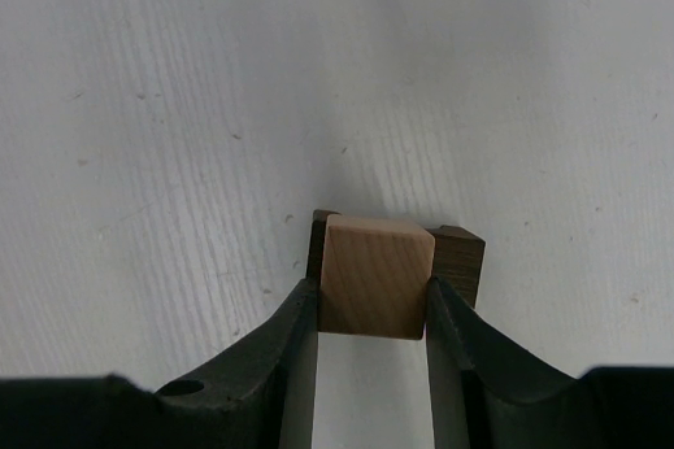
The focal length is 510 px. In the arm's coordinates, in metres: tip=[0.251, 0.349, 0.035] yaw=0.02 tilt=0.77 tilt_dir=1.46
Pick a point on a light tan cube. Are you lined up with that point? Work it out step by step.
Light tan cube: at (374, 275)
Where the gripper would land if lowered vertically: (377, 277)
Error right in the picture ~ -0.002 m
Error up in the picture ~ 0.003 m
Picture right, in the arm's axes = (cos(yaw), sin(yaw)) = (cos(0.02), sin(0.02)) = (1.000, 0.020)
Picture up, in the arm's axes = (-sin(yaw), cos(yaw)) = (-0.020, 1.000)
Move = error right * picture right + error up * picture up = -0.002 * (1.000, 0.020) + 0.003 * (-0.020, 1.000) = (-0.002, 0.003) m
New position = tip + move = (0.251, 0.349) + (-0.002, 0.003) = (0.249, 0.352) m
Distance to move = sqrt((-0.002)**2 + 0.003**2) = 0.004 m
Lined up (within 0.02 m)? 0.004 < 0.02, so yes
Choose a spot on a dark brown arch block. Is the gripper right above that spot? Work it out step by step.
Dark brown arch block: at (461, 261)
Where the gripper would land if lowered vertically: (377, 277)
Error right in the picture ~ 0.032 m
Error up in the picture ~ -0.002 m
Picture right, in the arm's axes = (cos(yaw), sin(yaw)) = (cos(0.02), sin(0.02)) = (1.000, 0.020)
Picture up, in the arm's axes = (-sin(yaw), cos(yaw)) = (-0.020, 1.000)
Move = error right * picture right + error up * picture up = 0.032 * (1.000, 0.020) + (-0.002) * (-0.020, 1.000) = (0.032, -0.001) m
New position = tip + move = (0.251, 0.349) + (0.032, -0.001) = (0.283, 0.348) m
Distance to move = sqrt(0.032**2 + (-0.001)**2) = 0.032 m
Lined up (within 0.02 m)? 0.032 >= 0.02, so no
